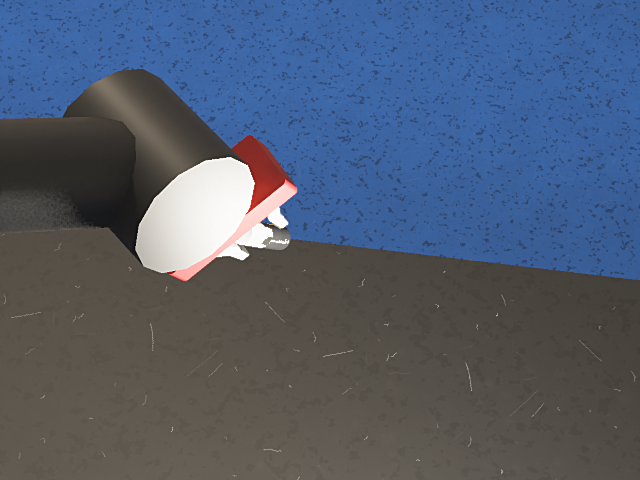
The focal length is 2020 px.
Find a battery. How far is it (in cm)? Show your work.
Pixel: (266, 237)
Edges: (261, 247), (265, 223)
Size in the image = √((265 − 261)² + (247 − 223)²) = 24 px
Actual size ≈ 1.8 cm
Distance = focal length × actual size ÷ size in the image = 2020 × 1.8 ÷ 24 = 151.5 cm
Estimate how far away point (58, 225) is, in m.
1.186
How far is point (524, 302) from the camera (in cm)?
189.1
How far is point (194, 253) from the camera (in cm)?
124.1
